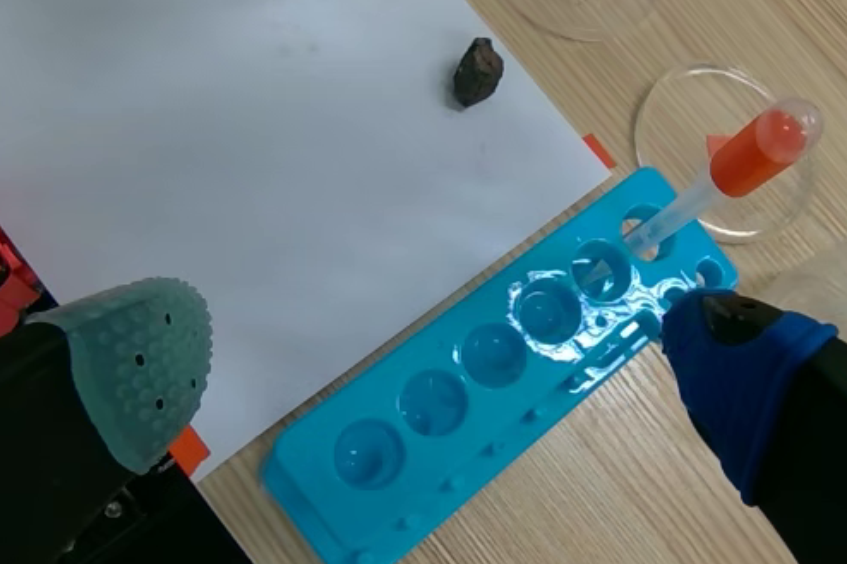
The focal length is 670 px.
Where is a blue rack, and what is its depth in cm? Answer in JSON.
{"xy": [510, 384], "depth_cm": 19.7}
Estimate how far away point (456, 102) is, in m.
0.297
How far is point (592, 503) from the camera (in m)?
0.266
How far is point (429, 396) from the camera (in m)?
0.198
